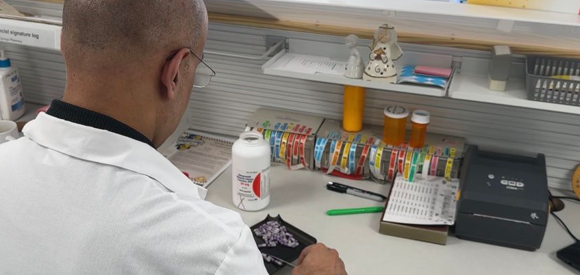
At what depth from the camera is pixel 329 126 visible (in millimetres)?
1749

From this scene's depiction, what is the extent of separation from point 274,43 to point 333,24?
183 millimetres

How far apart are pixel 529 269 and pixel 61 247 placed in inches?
40.7

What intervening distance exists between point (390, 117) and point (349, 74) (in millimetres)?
182

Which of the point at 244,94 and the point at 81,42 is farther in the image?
the point at 244,94

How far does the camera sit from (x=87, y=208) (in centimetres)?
77

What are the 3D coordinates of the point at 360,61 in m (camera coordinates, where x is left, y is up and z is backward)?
(-0.18, 0.20, -1.53)

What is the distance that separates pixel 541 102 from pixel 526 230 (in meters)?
0.30

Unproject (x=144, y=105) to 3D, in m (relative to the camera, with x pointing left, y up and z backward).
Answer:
(0.21, 0.05, -0.86)

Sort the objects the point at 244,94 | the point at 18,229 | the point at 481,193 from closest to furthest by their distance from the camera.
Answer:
the point at 18,229 → the point at 481,193 → the point at 244,94

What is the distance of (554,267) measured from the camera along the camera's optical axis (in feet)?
4.49

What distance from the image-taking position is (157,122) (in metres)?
0.91

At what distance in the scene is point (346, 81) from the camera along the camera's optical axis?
1.53m

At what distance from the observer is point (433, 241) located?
4.71 feet

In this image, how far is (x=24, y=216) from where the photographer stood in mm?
798

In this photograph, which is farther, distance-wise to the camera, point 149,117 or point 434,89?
point 434,89

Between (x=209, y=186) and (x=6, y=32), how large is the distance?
74cm

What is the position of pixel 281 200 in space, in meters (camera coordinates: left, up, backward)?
(0.02, -0.17, -1.59)

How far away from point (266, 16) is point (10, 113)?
888mm

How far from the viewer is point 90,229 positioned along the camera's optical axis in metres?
0.76

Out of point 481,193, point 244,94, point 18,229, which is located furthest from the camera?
point 244,94

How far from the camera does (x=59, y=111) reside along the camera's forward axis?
848 millimetres

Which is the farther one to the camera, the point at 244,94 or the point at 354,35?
the point at 244,94
